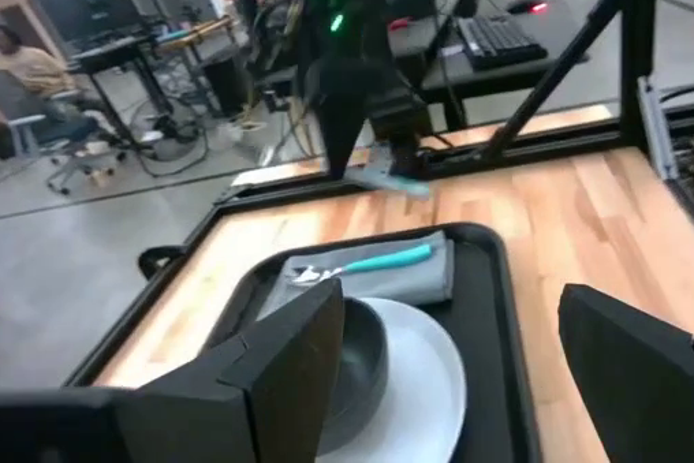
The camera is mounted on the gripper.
<question>How far does the tray at (489,286) sit from the gripper fingertips? Reply in plain English.</question>
<answer>Something like 0.397 m.</answer>
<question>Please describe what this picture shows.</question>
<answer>The picture shows a black tray on a wooden table, holding a dark bowl, a white plate and a folded grey cloth with a teal-handled utensil on it, with black gripper fingers in the foreground and a workspace with desks behind.</answer>
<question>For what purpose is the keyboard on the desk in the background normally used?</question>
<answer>It is normally used for typing text and commands into a computer.</answer>
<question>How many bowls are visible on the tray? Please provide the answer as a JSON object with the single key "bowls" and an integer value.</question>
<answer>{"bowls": 1}</answer>
